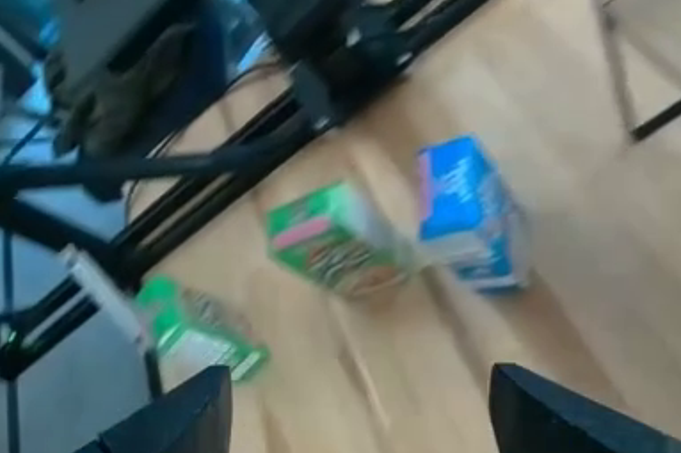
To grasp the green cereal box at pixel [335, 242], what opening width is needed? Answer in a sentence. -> The physical width of the green cereal box at pixel [335, 242] comes out to 8.1 centimetres.
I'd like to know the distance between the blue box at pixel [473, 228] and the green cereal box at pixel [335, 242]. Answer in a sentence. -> The distance from the blue box at pixel [473, 228] to the green cereal box at pixel [335, 242] is 12.1 centimetres.
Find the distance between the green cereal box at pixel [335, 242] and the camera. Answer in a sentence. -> The green cereal box at pixel [335, 242] is at a depth of 45.7 centimetres.
